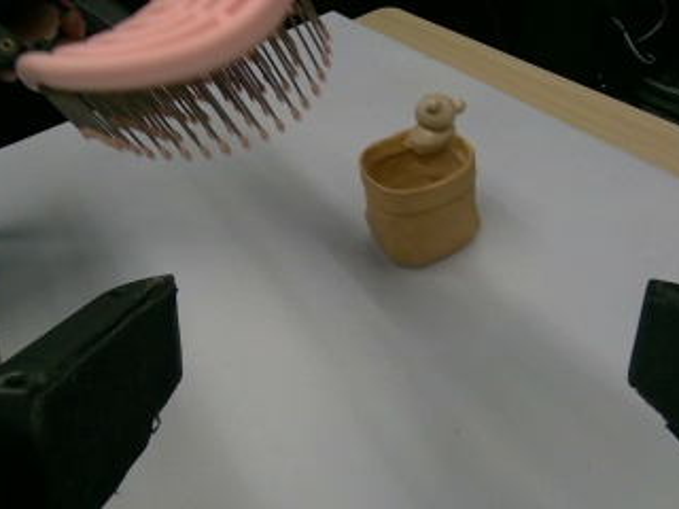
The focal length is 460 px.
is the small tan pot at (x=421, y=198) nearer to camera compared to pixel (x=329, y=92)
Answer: Yes
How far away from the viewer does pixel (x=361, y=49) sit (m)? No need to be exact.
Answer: 0.58 m
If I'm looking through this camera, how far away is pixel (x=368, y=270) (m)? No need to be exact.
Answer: 0.35 m
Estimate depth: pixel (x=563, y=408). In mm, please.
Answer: 261 mm
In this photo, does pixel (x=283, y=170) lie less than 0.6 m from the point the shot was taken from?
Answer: Yes
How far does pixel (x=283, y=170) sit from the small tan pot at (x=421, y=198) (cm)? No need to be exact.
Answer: 19 cm
